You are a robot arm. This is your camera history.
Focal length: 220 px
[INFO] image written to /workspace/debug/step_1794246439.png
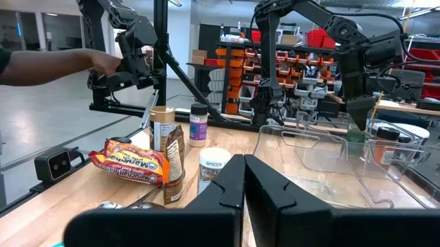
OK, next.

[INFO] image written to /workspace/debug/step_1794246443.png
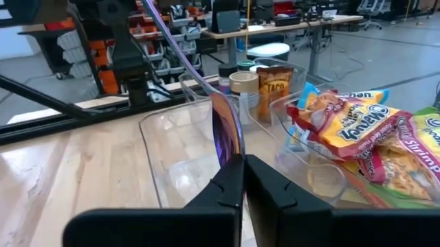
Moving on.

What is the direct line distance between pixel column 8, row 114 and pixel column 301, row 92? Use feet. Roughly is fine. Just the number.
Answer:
11
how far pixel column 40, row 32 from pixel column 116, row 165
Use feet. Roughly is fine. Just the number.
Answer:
12
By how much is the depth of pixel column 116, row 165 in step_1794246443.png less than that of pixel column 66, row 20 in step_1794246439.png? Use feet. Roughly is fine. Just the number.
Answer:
13
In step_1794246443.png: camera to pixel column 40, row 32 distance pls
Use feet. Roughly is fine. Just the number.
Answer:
10
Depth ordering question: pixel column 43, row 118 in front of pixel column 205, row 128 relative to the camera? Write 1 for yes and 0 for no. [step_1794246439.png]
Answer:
0
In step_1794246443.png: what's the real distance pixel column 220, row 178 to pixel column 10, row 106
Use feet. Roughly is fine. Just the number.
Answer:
12
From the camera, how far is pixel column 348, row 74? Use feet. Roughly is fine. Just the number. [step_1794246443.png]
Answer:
10
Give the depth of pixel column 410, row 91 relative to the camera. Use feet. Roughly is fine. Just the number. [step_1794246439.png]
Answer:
8
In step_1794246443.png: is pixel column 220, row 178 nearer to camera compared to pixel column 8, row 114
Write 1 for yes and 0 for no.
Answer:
1
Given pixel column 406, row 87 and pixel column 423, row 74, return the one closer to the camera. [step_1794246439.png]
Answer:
pixel column 406, row 87
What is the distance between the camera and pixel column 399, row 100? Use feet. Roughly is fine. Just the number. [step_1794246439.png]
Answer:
8
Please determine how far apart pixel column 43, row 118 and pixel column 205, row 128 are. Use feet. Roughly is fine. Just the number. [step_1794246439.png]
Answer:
11
